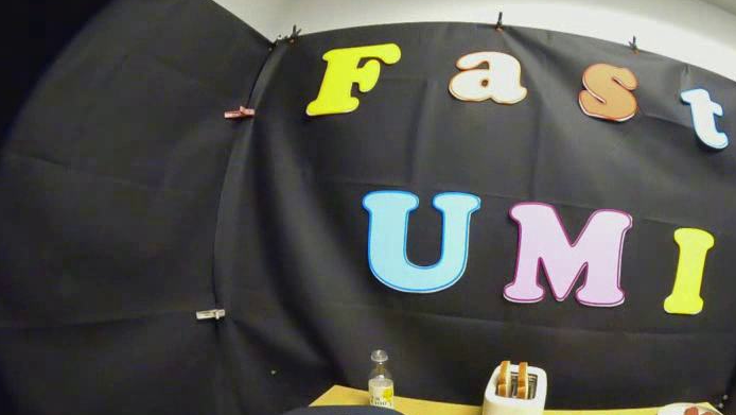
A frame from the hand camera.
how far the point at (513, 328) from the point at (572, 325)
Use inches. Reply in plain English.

Best guess: 6.4 inches.

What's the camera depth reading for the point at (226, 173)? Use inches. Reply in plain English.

I'd say 43.6 inches.

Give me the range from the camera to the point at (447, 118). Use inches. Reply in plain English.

It's about 37.9 inches away.

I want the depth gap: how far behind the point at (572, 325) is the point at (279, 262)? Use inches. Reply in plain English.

By about 11.9 inches.

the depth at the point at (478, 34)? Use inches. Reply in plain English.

The point at (478, 34) sits about 39.8 inches away.

